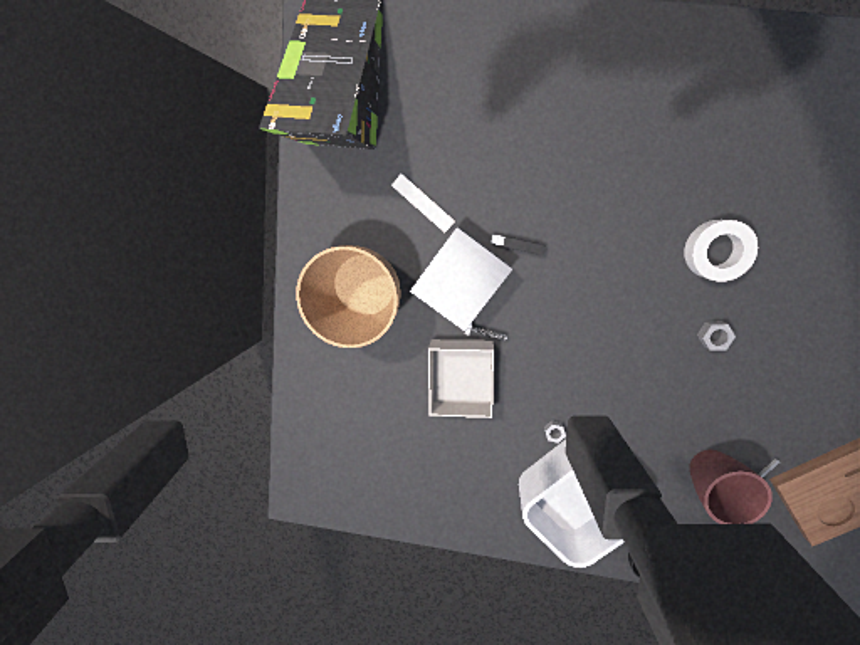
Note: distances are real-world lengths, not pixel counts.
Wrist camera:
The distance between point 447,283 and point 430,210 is 7.5 cm.
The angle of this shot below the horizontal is 74 deg.
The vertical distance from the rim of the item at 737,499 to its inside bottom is 5.3 cm.
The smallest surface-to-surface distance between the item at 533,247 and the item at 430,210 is 4.0 cm.
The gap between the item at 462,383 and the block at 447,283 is 1.9 cm.
